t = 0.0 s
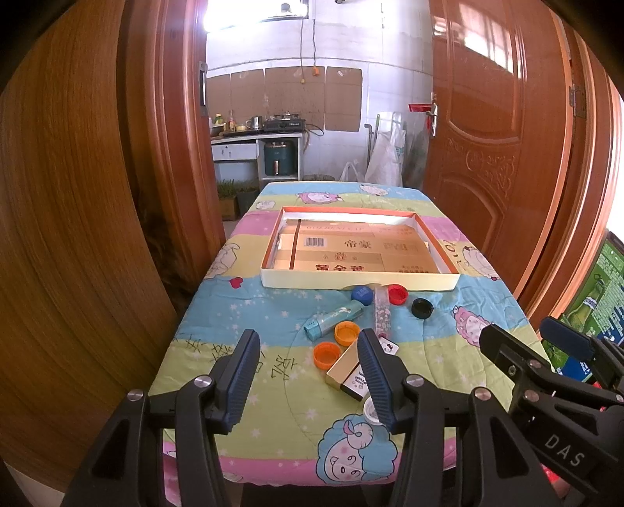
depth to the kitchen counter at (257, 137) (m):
1.547
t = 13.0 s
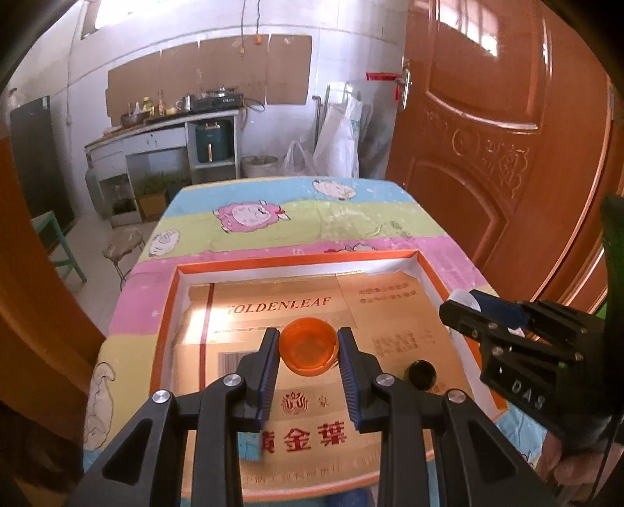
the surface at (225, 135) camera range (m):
1.344
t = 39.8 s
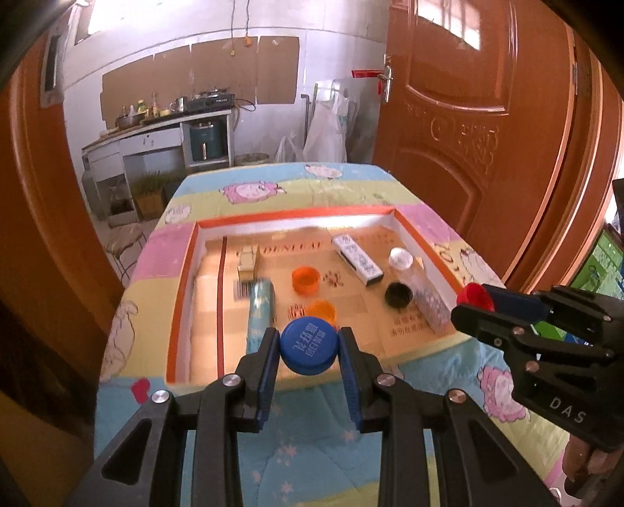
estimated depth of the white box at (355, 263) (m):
0.269
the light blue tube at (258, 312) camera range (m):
0.216
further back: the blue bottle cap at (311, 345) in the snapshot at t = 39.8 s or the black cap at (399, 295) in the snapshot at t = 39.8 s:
black cap
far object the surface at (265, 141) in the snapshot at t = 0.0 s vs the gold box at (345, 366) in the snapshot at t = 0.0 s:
surface at (265, 141) in the snapshot at t = 0.0 s
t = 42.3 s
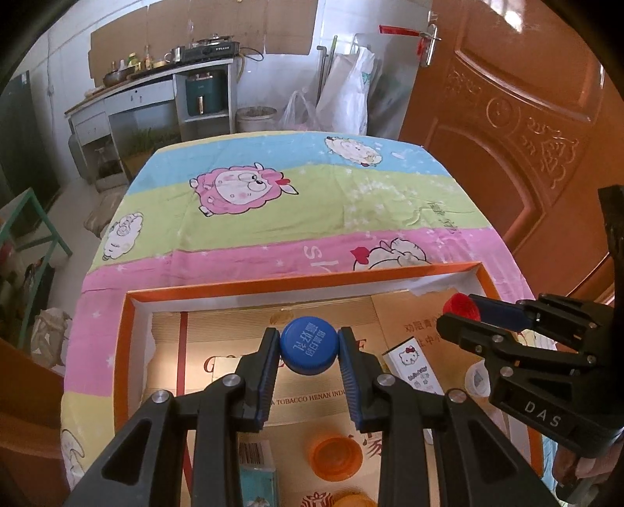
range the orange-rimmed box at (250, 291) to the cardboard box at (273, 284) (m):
0.017
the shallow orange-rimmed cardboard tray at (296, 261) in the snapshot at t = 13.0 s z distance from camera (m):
0.268
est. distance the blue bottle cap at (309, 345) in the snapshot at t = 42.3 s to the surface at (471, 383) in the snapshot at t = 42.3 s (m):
0.135
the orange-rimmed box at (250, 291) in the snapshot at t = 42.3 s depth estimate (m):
0.157
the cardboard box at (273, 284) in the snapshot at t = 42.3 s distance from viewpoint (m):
0.156
